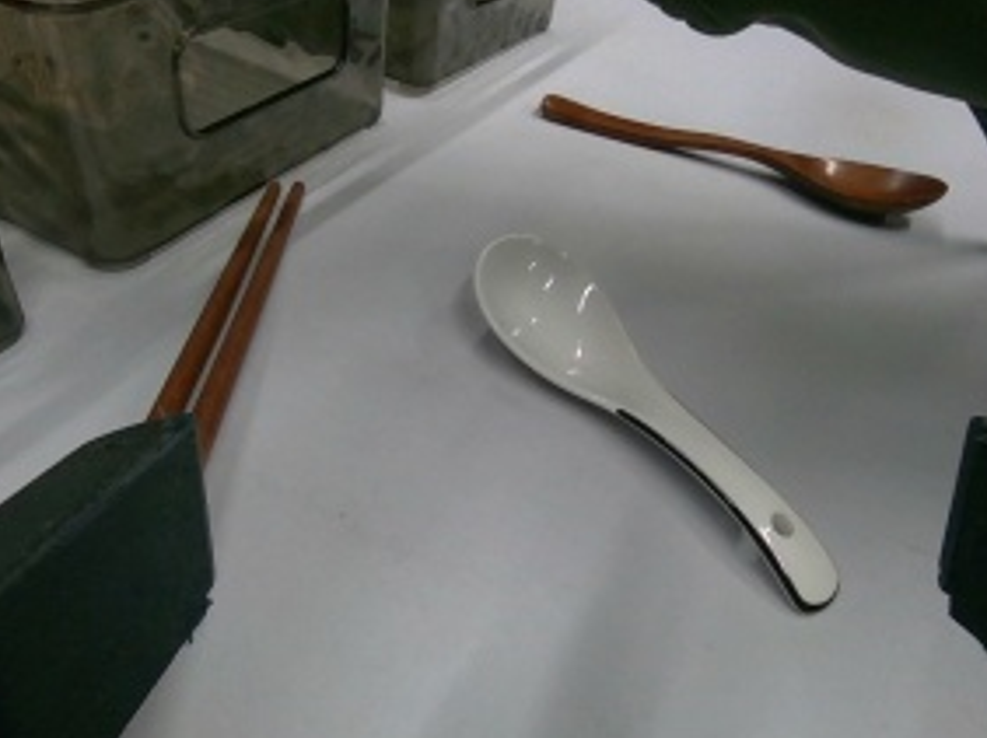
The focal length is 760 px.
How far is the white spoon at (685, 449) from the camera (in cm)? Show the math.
True span ≈ 13.4 cm
Opposite edges: (483, 247), (832, 596)
Span in pixels = √((832 - 483)² + (596 - 247)²) = 494 px
Depth = focal length · true span / span in pixels = 760 · 13.4 / 494 = 20.6 cm
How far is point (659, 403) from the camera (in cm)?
20.7
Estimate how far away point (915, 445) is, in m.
0.233
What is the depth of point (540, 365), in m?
0.213
